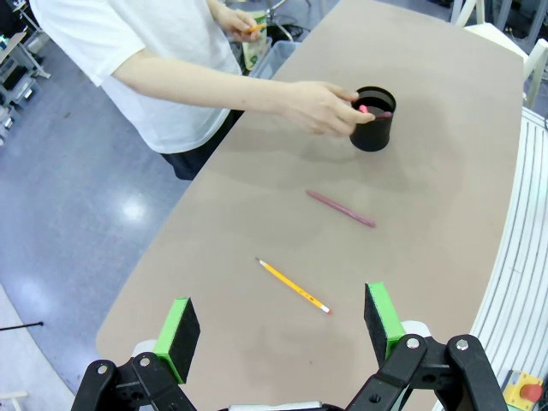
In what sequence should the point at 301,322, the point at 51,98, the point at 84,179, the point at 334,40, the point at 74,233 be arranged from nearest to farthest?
1. the point at 301,322
2. the point at 334,40
3. the point at 74,233
4. the point at 84,179
5. the point at 51,98

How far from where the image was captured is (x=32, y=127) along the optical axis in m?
2.497

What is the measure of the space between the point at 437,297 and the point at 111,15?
30.14 inches

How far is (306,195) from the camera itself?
1.892ft

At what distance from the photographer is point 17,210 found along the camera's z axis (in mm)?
2066

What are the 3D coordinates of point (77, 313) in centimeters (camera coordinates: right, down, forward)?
(-124.9, 64.7, 160.4)

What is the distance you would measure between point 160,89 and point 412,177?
49.1cm

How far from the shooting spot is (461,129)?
57.1cm

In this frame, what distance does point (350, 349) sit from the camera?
1.498 feet

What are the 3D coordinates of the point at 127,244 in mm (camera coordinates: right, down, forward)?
(-898, 202, 1725)

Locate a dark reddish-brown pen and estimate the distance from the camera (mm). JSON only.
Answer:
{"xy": [341, 209], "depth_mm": 549}

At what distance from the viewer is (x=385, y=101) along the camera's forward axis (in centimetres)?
52.6

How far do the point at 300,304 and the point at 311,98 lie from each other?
0.333 m

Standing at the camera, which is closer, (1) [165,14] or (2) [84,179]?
(1) [165,14]

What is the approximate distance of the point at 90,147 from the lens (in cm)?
212.3

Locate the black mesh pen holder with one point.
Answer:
(373, 120)

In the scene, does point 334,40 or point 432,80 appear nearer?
point 432,80

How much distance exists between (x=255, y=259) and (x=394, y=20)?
2.540 feet

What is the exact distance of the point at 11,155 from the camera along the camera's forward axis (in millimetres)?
2400

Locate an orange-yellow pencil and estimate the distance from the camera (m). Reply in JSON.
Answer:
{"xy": [294, 287], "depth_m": 0.508}
